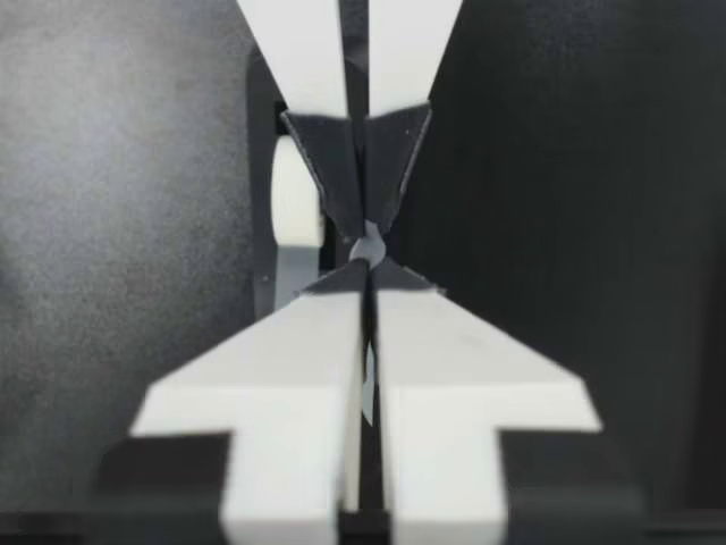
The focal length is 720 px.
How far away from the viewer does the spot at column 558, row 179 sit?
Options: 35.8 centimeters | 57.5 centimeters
35.8 centimeters

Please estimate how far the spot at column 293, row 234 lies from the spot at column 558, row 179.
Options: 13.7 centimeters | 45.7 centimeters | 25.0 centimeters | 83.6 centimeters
13.7 centimeters

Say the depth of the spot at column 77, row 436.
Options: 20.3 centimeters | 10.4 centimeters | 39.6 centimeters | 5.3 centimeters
39.6 centimeters

